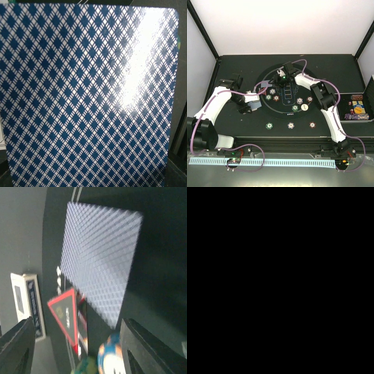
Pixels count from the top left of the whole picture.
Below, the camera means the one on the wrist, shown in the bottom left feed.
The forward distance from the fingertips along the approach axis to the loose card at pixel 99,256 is 4.6 cm.
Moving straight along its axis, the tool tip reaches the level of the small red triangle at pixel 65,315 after 5.9 cm.
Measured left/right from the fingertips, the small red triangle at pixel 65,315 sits 1.0 cm to the left.
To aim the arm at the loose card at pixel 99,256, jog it 1.6 cm to the right and 2.1 cm up.
